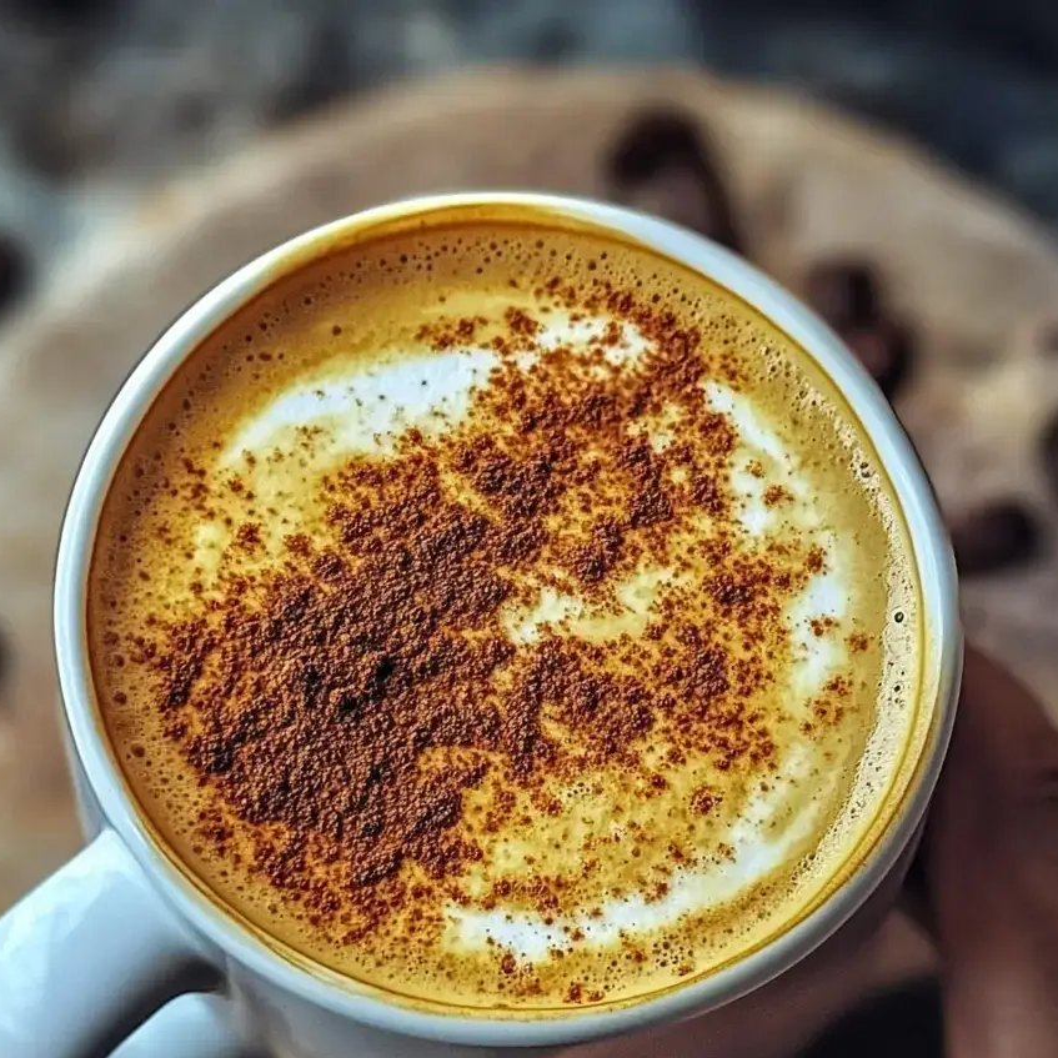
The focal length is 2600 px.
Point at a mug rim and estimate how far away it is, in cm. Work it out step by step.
Location: (355, 992)
Endpoints: (55, 627), (957, 633)
Span in the image = √((957 − 55)² + (633 − 627)²) = 902 px
Physical span ≈ 8.6 cm
Depth = focal length × physical span / span in the image = 2600 × 8.6 / 902 = 24.8 cm
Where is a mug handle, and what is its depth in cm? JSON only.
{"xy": [86, 1029], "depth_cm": 24.2}
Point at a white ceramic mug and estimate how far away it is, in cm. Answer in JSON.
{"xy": [232, 1008], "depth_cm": 25.8}
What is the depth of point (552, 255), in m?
0.266
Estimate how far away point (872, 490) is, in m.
0.257
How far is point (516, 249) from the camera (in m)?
0.266
